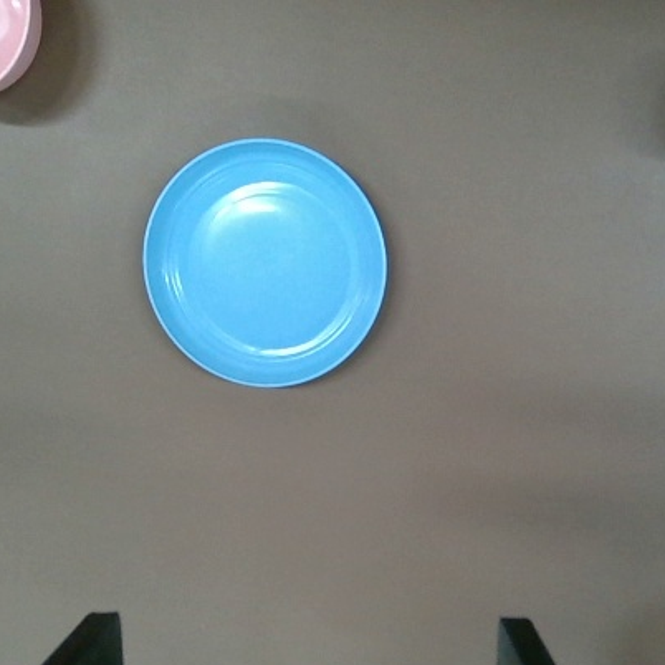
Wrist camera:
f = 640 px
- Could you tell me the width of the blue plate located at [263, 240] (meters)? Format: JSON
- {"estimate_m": 0.198}
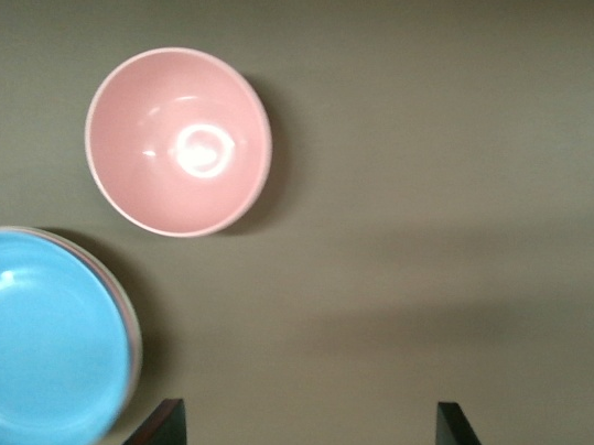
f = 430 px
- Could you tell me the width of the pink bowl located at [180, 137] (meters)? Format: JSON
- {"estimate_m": 0.143}
